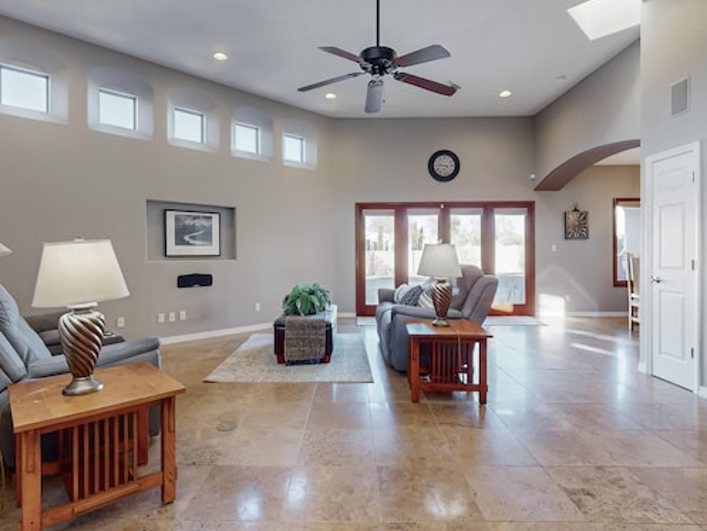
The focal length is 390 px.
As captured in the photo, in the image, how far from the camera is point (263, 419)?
2.86 meters

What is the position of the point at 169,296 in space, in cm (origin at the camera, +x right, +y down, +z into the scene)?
(-242, 40, 520)

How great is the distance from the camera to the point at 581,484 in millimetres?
2048

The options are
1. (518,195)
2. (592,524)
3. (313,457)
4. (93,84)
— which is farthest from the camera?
(518,195)

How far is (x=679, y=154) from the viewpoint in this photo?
11.1ft

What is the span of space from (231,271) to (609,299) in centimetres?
651

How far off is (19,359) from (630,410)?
400cm

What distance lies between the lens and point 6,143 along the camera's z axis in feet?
13.0

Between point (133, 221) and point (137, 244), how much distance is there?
0.29m

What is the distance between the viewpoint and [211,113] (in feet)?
18.2

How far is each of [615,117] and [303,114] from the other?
14.8 feet

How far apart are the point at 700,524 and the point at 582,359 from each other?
2800mm

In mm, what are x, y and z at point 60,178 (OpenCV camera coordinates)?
(-3243, -969, 4311)

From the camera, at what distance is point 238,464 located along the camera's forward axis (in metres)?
2.25

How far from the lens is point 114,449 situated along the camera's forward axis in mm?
1813

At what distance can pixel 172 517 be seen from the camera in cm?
182

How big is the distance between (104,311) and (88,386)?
11.0 feet

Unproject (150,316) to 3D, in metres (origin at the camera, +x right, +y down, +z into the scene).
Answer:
(-2.59, 0.64, 5.02)

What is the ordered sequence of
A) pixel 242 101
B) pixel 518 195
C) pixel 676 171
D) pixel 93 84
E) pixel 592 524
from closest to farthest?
1. pixel 592 524
2. pixel 676 171
3. pixel 93 84
4. pixel 242 101
5. pixel 518 195

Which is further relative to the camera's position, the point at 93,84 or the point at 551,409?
the point at 93,84

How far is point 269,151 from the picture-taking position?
6.21 m

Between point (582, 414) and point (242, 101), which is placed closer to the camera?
point (582, 414)

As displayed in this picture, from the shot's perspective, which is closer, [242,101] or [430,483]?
[430,483]
